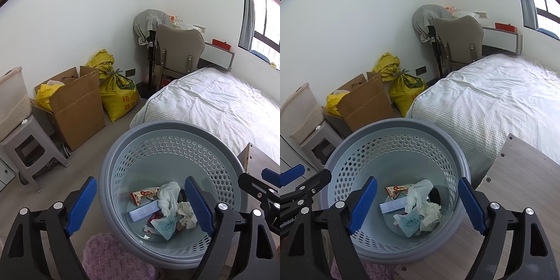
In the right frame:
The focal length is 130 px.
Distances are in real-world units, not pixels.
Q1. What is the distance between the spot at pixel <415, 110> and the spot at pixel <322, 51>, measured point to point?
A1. Looks like 0.992 metres.

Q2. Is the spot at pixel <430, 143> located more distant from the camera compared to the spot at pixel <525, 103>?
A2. no

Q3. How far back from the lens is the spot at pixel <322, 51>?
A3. That's 0.663 metres.

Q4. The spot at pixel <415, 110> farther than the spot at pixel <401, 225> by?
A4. Depth difference is 0.228 metres.

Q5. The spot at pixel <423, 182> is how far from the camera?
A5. Estimated at 0.370 metres.

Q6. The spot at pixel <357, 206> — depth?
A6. Roughly 0.073 metres from the viewpoint.

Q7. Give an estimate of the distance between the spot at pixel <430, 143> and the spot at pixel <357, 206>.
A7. ~0.209 metres

